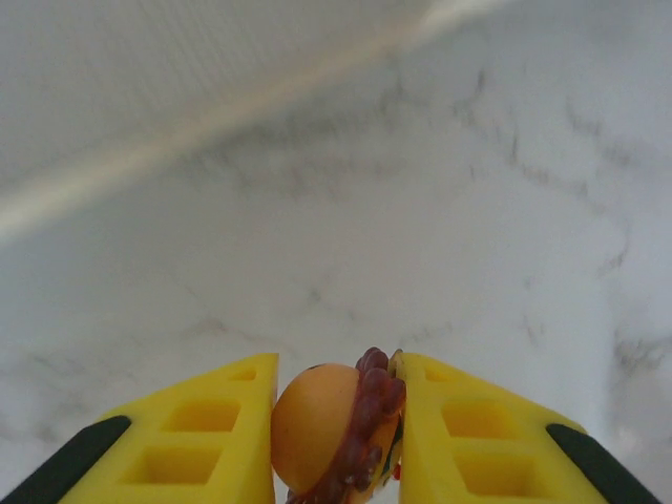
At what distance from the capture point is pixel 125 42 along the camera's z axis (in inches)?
4.16

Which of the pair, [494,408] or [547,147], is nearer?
[494,408]

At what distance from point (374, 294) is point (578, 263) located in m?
0.088

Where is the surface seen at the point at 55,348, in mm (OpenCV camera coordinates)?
(-104, 36, 151)

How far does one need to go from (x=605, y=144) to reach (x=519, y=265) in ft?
0.235

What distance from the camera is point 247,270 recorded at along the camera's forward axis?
0.530 ft

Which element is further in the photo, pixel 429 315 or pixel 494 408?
pixel 429 315

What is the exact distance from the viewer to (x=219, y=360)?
15.4 cm

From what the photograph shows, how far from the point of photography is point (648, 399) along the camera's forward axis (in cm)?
16.3

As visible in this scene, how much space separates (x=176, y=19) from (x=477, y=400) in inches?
4.56

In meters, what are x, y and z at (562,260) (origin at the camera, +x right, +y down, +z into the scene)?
(0.096, 0.004, 0.171)

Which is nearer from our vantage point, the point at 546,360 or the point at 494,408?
the point at 494,408

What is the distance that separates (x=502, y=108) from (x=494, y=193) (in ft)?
0.134

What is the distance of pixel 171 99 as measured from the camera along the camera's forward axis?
104 millimetres

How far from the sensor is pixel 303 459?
7.2 centimetres

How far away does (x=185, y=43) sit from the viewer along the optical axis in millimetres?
107

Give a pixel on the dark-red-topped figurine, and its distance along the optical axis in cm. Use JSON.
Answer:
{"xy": [321, 431], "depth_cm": 7.3}

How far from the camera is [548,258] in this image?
0.171m
